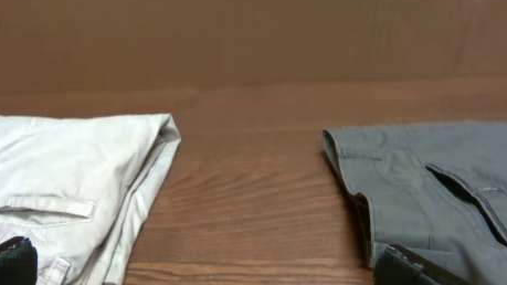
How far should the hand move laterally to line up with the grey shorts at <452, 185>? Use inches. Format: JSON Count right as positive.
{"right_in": 8.5}
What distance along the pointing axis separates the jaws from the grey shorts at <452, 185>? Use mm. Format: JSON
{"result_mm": 191}
